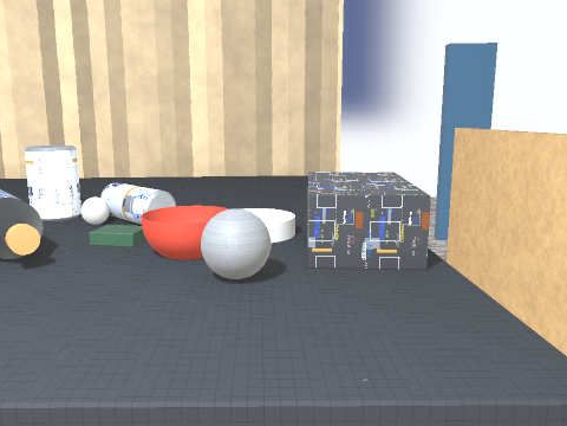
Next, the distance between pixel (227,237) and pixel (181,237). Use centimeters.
9.2cm

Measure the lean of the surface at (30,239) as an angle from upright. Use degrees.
0 deg

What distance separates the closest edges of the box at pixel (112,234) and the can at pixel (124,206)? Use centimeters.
3.5cm

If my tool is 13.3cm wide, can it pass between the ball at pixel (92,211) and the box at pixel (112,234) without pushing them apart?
no

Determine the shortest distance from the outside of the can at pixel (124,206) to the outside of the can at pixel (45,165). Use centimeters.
3.9cm

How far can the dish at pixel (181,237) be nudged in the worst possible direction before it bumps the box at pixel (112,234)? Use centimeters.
2.4cm

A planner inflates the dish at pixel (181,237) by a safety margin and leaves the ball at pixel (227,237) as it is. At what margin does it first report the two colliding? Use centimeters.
2.6cm

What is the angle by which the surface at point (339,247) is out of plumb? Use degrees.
0 deg

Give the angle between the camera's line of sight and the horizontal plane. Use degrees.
11 deg

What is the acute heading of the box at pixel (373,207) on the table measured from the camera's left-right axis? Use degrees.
87 deg

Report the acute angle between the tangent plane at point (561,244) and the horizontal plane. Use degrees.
90 deg

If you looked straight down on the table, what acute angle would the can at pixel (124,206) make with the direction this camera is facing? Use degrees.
46 deg

